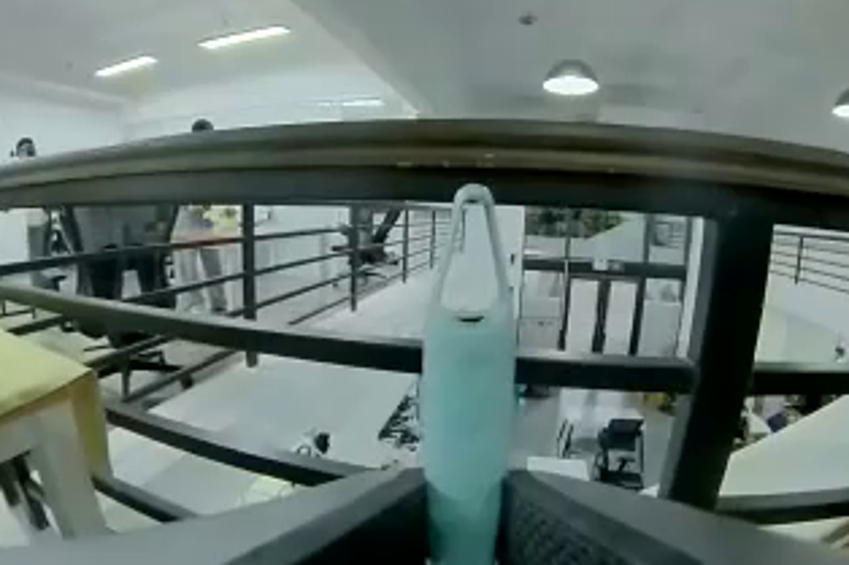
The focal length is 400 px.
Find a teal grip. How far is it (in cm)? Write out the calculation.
Location: (466, 336)
Edges: (423, 419), (512, 419)
Size in pixels = 512 - 423 = 89 px
Physical size ≈ 2.2 cm
Depth = focal length × physical size / size in pixels = 400 × 2.2 / 89 = 9.9 cm
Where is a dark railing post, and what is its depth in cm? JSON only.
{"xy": [736, 244], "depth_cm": 34.4}
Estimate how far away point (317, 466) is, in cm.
46.5
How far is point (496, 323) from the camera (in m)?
0.09
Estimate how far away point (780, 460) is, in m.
1.73
